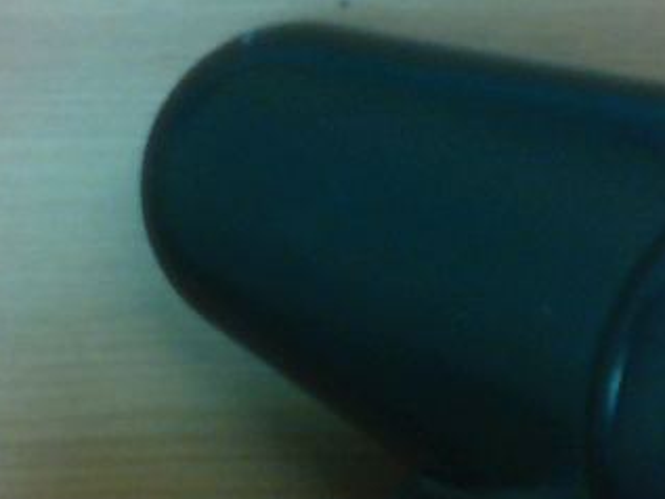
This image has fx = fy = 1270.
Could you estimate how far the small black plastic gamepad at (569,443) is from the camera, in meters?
It's 0.088 m away.
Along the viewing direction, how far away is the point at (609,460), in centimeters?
8.6 cm or so.
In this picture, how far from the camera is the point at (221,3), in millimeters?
The depth is 136 mm.
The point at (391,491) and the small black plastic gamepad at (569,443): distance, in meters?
About 0.056 m apart.
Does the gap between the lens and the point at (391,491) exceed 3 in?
Yes.
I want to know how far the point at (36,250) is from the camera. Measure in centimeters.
13.8 cm or so.
